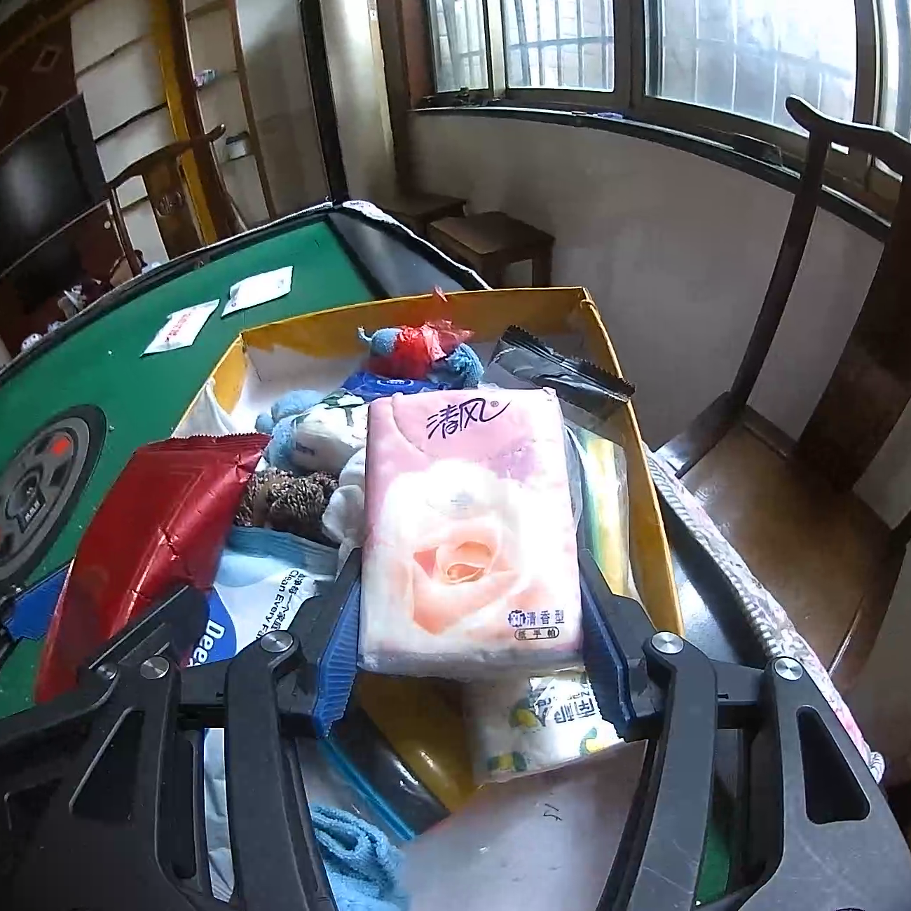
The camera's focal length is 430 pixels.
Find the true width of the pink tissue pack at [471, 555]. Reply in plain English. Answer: 5.0 centimetres, roughly.
